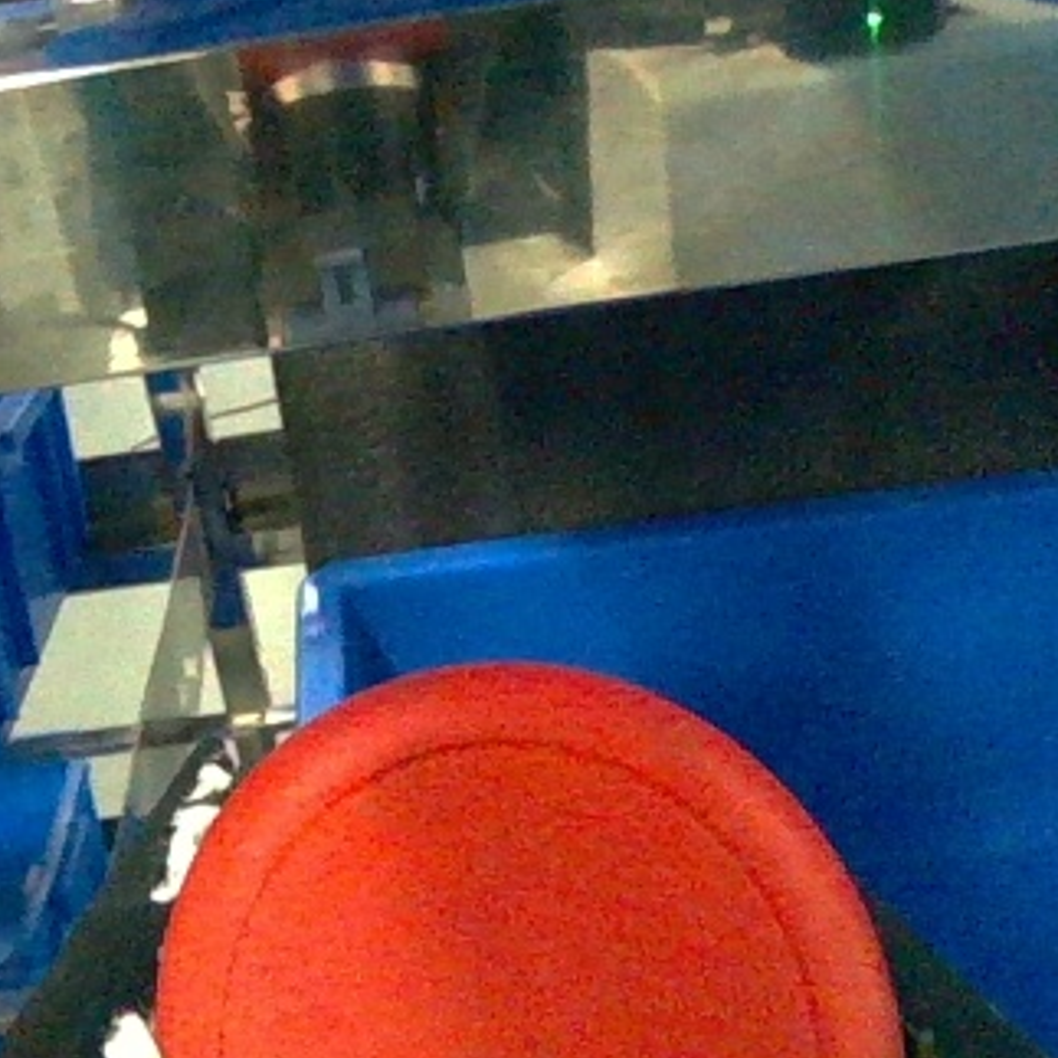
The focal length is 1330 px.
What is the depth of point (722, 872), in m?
0.071
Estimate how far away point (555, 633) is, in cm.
49.1
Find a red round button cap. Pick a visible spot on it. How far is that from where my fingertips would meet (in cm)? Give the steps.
Where the fingertips would meet: at (447, 795), depth ≈ 10.0 cm
Red round button cap: at (519, 964), depth ≈ 7.2 cm
Forward = object depth - fingertip depth = 7.2 - 10.0 = -2.8 cm
Right of the fingertips ≈ 0.1 cm
Down from the fingertips ≈ 0.3 cm
Straight-line distance = √(forward² + right² + down²) = √((-2.8)² + 0.1² + 0.3²) = 2.8 cm
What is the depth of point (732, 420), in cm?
48.0
